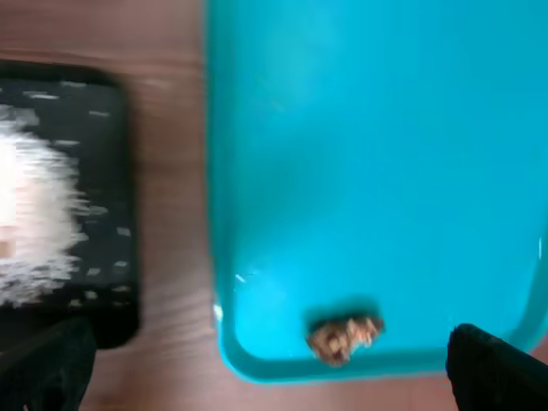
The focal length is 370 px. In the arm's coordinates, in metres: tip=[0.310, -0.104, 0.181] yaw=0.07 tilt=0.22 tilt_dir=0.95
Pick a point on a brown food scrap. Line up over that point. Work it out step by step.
Brown food scrap: at (336, 338)
Where the gripper would land: (236, 180)
Gap right in the image ≈ 0.078 m
Gap up in the image ≈ -0.131 m
Image right, in the arm's axes = (cos(yaw), sin(yaw)) = (cos(0.07), sin(0.07)) = (0.998, 0.070)
Image up, in the arm's axes = (-sin(yaw), cos(yaw)) = (-0.070, 0.998)
Move = gap right · image right + gap up · image up = 0.078 · (0.998, 0.070) + (-0.131) · (-0.070, 0.998) = (0.087, -0.125) m
Target = tip + move = (0.310, -0.104) + (0.087, -0.125) = (0.397, -0.229) m
Distance to move = √(0.087² + (-0.125)²) = 0.152 m
Lined up already (within 0.02 m)? 0.152 ≥ 0.02, so no
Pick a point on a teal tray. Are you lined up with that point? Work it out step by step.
Teal tray: at (410, 112)
Where the gripper would land: (236, 180)
Gap right in the image ≈ 0.130 m
Gap up in the image ≈ 0.049 m
Image right, in the arm's axes = (cos(yaw), sin(yaw)) = (cos(0.07), sin(0.07)) = (0.998, 0.070)
Image up, in the arm's axes = (-sin(yaw), cos(yaw)) = (-0.070, 0.998)
Move = gap right · image right + gap up · image up = 0.130 · (0.998, 0.070) + 0.049 · (-0.070, 0.998) = (0.126, 0.058) m
Target = tip + move = (0.310, -0.104) + (0.126, 0.058) = (0.436, -0.046) m
Distance to move = √(0.126² + 0.058²) = 0.139 m
Lined up (within 0.02 m)? 0.139 ≥ 0.02, so no
